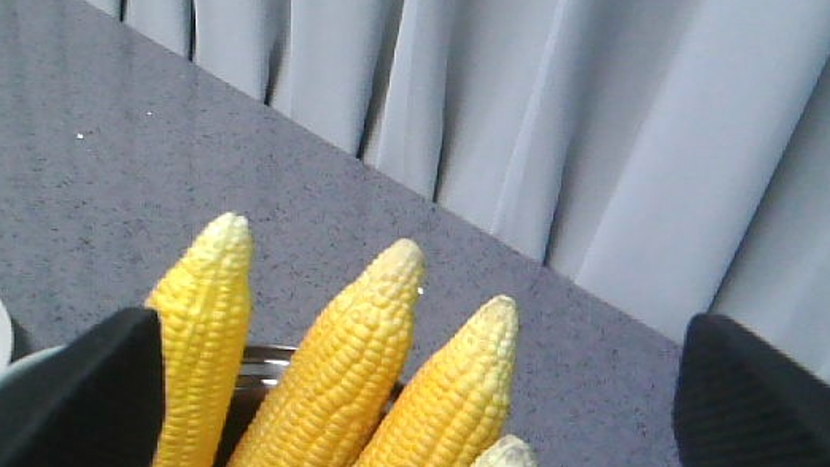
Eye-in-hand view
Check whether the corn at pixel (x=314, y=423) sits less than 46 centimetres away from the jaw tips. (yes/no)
Yes

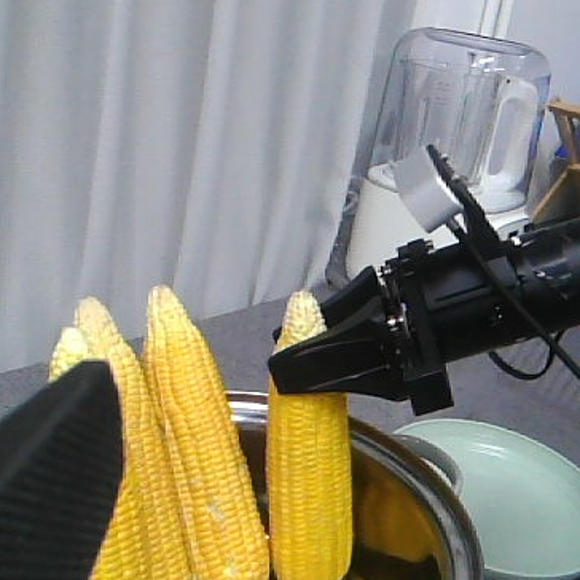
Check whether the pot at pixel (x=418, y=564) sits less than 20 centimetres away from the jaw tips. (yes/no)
No

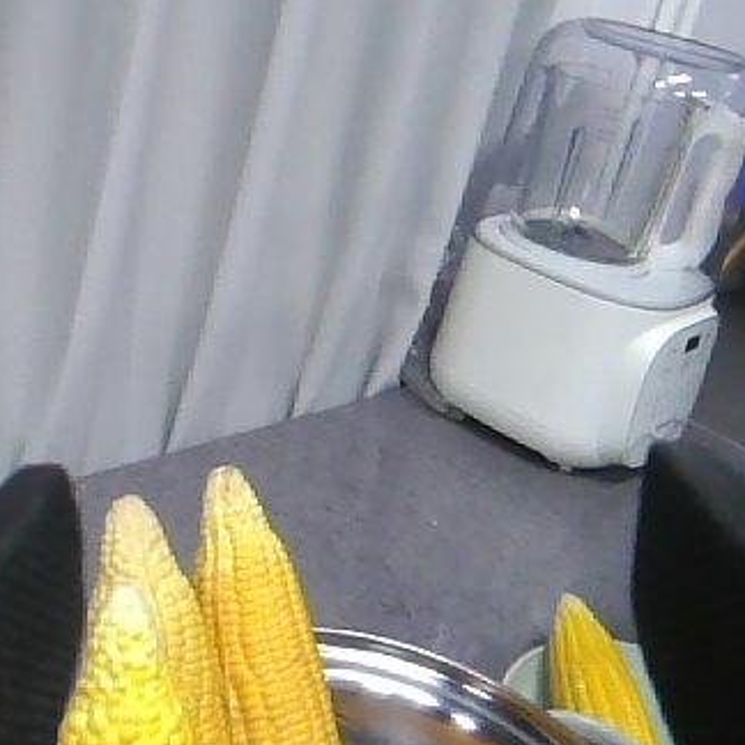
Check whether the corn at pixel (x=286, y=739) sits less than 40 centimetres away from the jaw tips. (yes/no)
Yes

